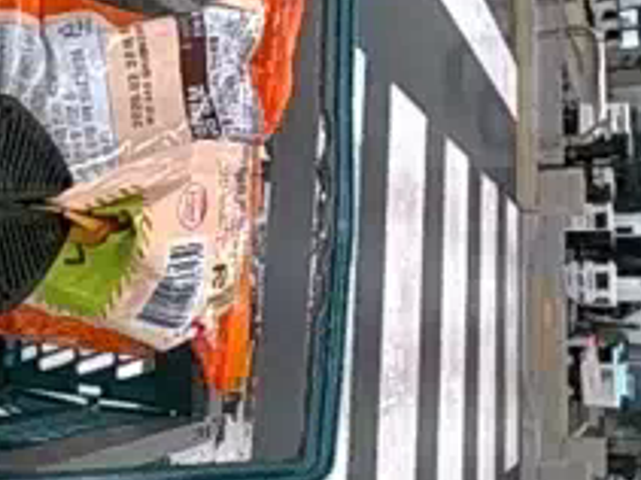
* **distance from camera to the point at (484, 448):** 4.79 m
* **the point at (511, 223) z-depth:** 5.82 m
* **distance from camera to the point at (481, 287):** 4.76 m
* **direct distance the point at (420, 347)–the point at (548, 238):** 4.00 m
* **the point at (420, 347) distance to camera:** 3.52 m
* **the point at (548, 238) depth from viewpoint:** 7.02 m
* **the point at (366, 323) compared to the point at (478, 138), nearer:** the point at (366, 323)
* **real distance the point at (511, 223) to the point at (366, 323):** 3.35 m
